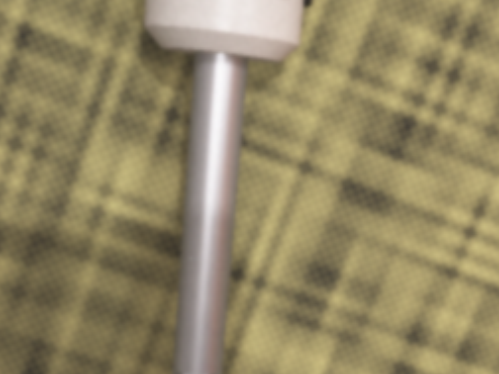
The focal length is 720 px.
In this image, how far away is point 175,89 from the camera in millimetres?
142

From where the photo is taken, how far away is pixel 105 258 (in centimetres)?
14.6

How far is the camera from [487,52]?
0.140m

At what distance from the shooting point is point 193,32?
11.5 cm

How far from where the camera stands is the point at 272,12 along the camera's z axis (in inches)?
4.57

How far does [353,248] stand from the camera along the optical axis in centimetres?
14.5

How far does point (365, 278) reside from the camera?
146 millimetres

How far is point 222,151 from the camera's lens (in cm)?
12.5

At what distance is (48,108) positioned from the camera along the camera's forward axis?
14.3 cm
